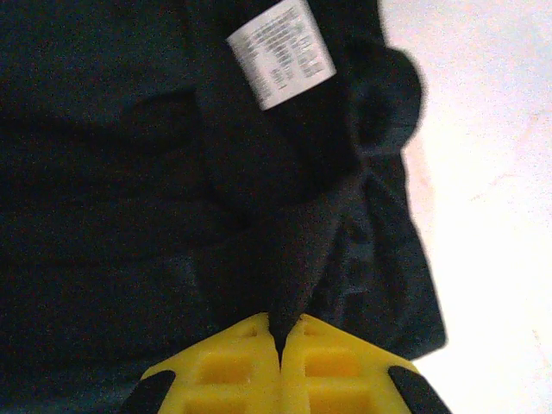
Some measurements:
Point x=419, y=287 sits 16 centimetres from the camera.
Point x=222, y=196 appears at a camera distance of 13 centimetres.
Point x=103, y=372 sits 11 centimetres from the camera.
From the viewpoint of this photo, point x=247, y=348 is 7 centimetres away.
